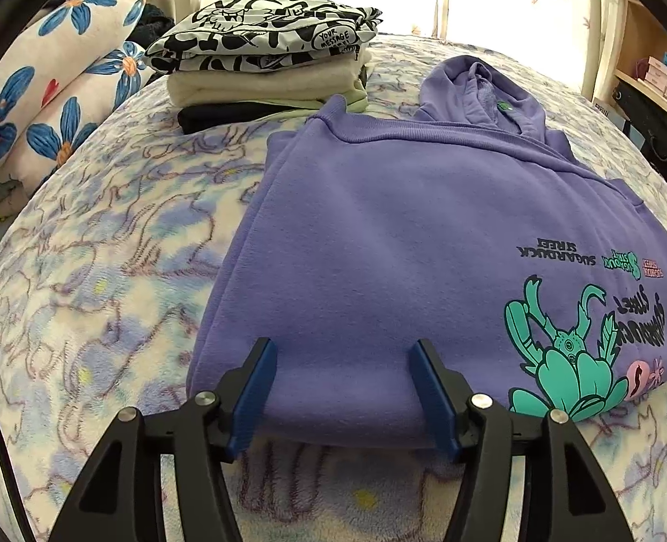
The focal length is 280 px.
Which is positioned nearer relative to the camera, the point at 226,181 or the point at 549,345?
the point at 549,345

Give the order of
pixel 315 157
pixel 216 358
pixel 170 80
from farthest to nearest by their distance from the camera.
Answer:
1. pixel 170 80
2. pixel 315 157
3. pixel 216 358

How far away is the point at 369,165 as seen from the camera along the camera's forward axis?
0.619ft

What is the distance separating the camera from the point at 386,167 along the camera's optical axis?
7.31 inches

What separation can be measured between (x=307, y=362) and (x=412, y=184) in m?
0.129

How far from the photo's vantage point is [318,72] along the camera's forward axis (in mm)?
280

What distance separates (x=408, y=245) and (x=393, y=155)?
0.092 metres

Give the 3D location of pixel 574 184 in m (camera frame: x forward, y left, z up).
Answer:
(0.185, -0.229, 0.085)

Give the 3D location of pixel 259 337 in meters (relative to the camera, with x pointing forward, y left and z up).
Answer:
(0.107, 0.030, -0.026)

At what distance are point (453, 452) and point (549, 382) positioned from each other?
7.9 centimetres

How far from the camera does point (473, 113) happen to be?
0.282 m

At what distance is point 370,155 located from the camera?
0.198 metres

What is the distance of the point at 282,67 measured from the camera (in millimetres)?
279

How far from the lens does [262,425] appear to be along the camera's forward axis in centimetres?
9.6

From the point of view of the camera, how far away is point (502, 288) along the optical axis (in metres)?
0.127

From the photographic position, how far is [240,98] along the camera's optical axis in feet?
1.020

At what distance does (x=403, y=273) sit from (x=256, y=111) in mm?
315

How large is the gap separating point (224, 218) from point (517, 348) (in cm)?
21.1

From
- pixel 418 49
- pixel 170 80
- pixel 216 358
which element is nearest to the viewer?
pixel 216 358

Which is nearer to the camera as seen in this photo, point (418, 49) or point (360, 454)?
point (360, 454)

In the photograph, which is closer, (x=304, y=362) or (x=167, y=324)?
(x=304, y=362)

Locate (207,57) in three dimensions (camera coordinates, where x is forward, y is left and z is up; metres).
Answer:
(0.253, 0.162, 0.270)

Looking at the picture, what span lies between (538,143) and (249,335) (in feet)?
1.094
